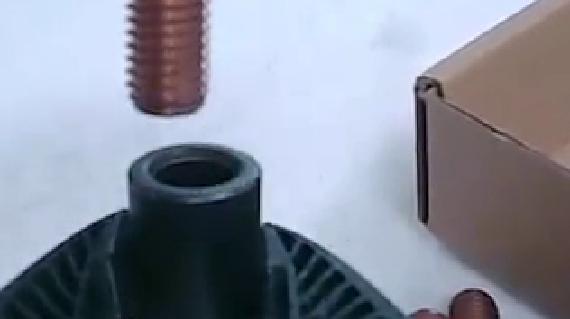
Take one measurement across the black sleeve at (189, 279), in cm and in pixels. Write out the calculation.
Physical size ≈ 2.3 cm
Endpoints: (118, 279), (266, 279)
Size in the image = 266 - 118 = 148 px
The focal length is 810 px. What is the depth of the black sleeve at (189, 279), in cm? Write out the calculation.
Distance from the camera = focal length * physical size / size in the image = 810 * 2.3 / 148 = 12.6 cm
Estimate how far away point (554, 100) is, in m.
0.219
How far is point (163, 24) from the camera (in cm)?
10.1
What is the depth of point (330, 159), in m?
0.235
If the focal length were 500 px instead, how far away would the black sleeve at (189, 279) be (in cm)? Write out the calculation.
Distance from the camera = focal length * physical size / size in the image = 500 * 2.3 / 148 = 7.8 cm
